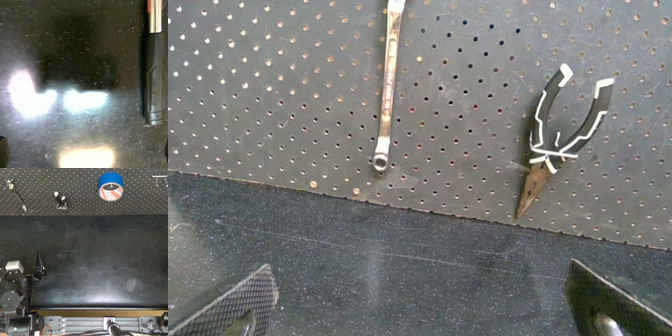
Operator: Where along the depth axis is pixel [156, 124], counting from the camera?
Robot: roughly 5.6 in
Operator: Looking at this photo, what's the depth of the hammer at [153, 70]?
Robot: roughly 5.2 in
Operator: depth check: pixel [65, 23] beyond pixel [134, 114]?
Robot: no
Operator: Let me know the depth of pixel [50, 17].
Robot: roughly 4.9 in
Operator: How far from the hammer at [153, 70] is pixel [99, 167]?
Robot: roughly 4.2 in
